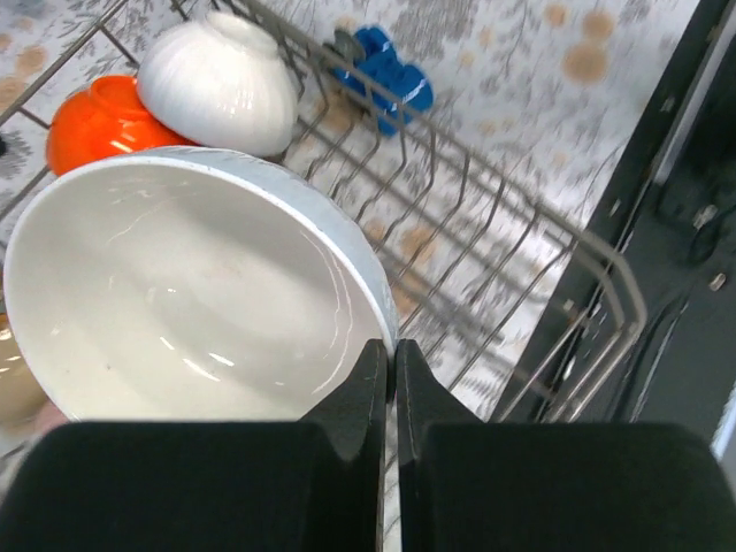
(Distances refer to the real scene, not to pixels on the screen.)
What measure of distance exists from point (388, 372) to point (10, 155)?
494 mm

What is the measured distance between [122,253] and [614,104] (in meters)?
0.409

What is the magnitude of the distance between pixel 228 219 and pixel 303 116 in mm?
295

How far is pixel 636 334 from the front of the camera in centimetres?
28.0

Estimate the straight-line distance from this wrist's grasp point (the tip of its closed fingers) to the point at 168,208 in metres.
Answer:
0.089

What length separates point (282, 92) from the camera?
36.8 centimetres

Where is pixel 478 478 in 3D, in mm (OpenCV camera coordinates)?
(7, 13, 31)

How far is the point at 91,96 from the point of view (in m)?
0.359

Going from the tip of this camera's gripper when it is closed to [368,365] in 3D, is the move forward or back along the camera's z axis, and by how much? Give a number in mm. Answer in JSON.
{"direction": "back", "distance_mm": 32}

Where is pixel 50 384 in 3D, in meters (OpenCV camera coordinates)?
(-0.105, 0.036, 0.169)

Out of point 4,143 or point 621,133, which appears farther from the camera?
point 4,143

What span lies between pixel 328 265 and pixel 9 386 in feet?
0.945

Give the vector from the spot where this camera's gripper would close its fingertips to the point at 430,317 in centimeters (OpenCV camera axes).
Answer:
(4.2, 1.3, 24.6)

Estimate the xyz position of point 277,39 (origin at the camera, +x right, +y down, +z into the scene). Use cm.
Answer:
(-6.7, -17.8, 37.8)

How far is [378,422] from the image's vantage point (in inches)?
3.26

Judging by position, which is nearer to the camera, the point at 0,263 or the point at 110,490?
the point at 110,490

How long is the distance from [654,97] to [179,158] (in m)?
0.427

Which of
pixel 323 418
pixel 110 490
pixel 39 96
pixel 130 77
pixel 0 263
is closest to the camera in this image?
pixel 110 490

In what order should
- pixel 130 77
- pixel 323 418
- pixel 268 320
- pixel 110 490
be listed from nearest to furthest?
pixel 110 490 → pixel 323 418 → pixel 268 320 → pixel 130 77

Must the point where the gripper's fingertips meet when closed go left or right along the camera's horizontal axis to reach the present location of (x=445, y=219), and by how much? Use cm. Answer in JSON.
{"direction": "right", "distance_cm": 5.5}

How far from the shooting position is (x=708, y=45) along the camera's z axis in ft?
1.368

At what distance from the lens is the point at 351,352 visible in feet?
0.588

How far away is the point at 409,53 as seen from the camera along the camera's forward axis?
1.464ft

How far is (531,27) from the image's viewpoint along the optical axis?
43.9cm

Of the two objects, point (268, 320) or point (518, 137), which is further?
point (518, 137)

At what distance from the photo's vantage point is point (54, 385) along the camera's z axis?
170mm

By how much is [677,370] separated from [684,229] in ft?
0.376
